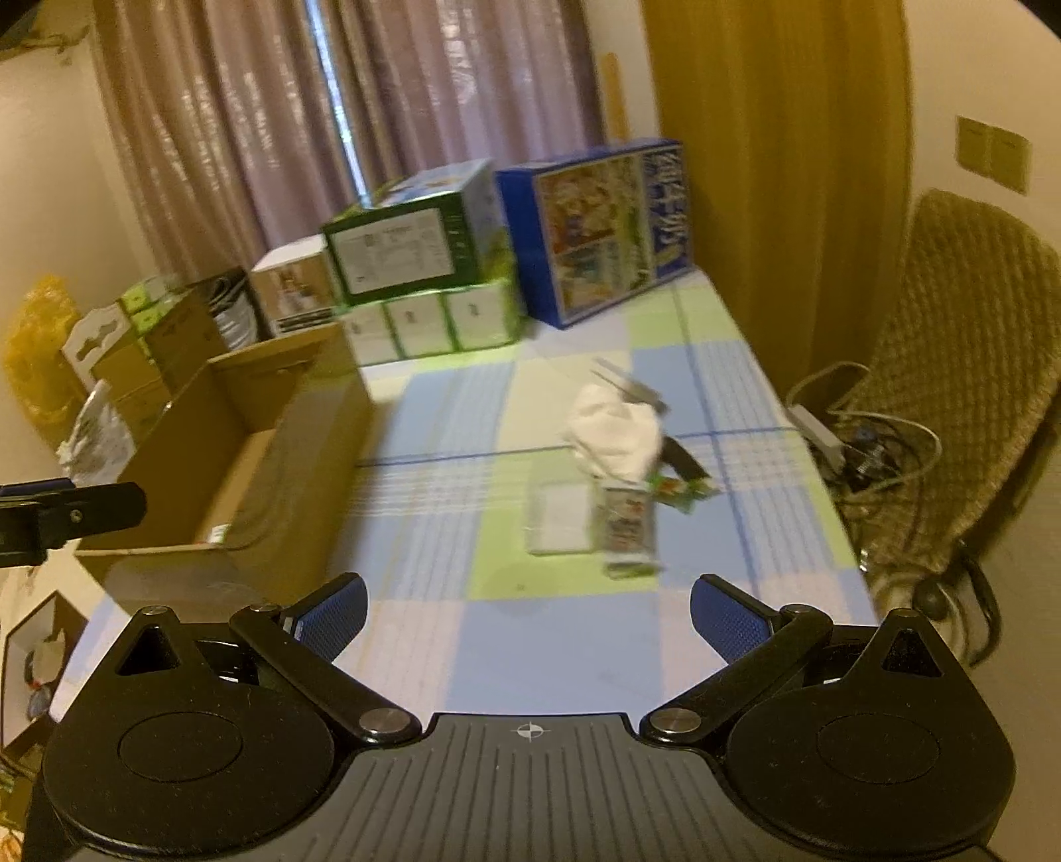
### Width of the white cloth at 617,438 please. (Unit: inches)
Approx. 3.6 inches

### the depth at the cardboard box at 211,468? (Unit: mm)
Approx. 540 millimeters

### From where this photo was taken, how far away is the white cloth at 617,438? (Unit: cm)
Approx. 44.7 centimeters

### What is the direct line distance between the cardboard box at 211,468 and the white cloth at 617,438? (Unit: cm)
Approx. 49.4 centimeters

